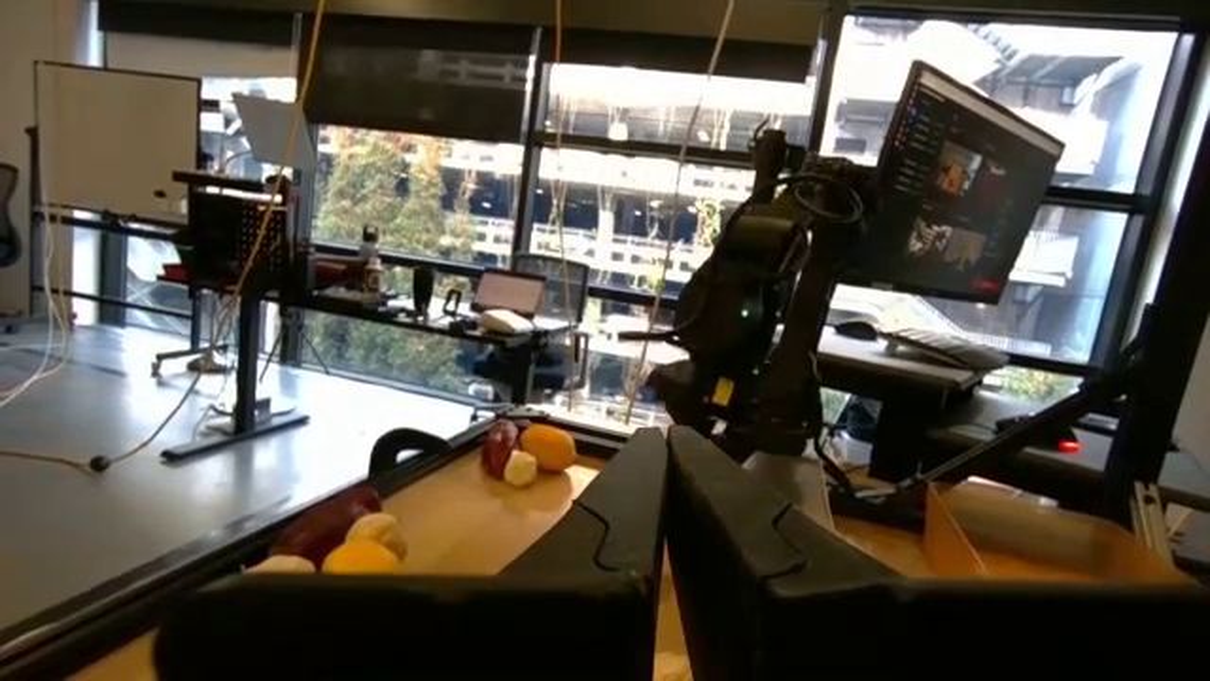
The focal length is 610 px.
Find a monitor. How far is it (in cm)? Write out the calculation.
Position in the image: (968, 159)
Endpoints: (917, 291), (990, 100)
Apparent span = √((990 - 917)² + (291 - 100)²) = 204 px
Real span ≈ 34.1 cm
Distance from the camera = focal length · real span / apparent span = 610 · 34.1 / 204 = 102.0 cm
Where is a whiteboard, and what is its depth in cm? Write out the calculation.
Position in the image: (116, 114)
Endpoints: (106, 211), (120, 72)
Apparent span = √((120 - 106)² + (211 - 72)²) = 140 px
Real span ≈ 76.6 cm
Distance from the camera = focal length · real span / apparent span = 610 · 76.6 / 140 = 333.8 cm
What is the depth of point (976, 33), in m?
2.87
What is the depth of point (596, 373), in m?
3.35
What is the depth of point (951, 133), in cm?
101.0
